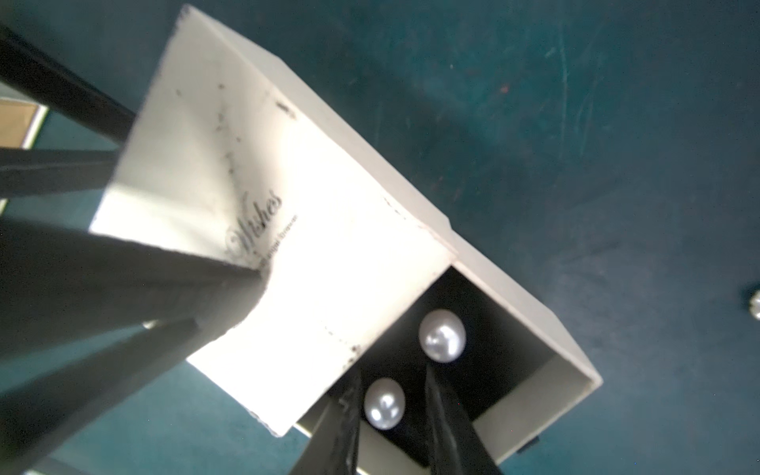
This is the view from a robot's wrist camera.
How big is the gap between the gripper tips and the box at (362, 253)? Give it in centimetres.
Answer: 5.2
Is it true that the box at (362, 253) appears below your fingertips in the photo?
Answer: no
